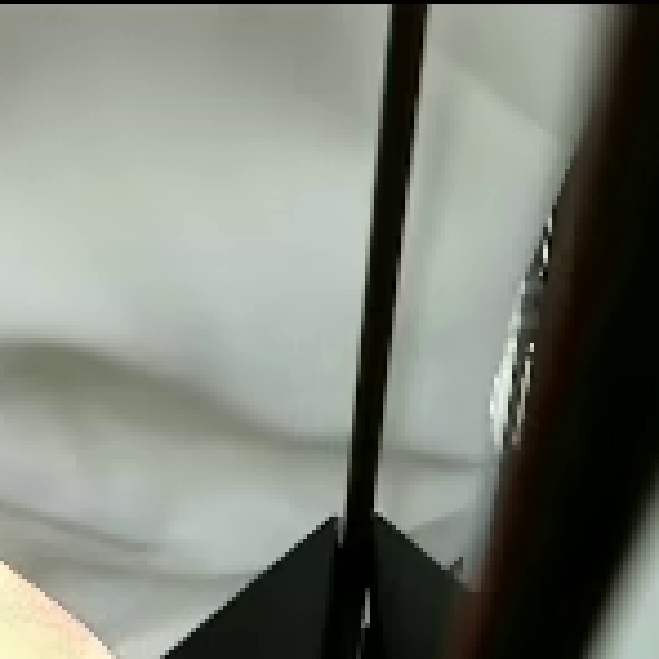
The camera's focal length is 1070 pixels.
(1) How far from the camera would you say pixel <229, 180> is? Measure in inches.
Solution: 11.1
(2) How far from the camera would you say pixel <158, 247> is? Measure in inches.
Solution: 10.8
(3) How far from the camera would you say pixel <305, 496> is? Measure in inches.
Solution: 11.1
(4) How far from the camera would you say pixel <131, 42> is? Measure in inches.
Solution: 10.9
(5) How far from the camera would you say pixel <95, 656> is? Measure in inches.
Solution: 10.5
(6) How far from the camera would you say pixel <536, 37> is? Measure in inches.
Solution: 12.4
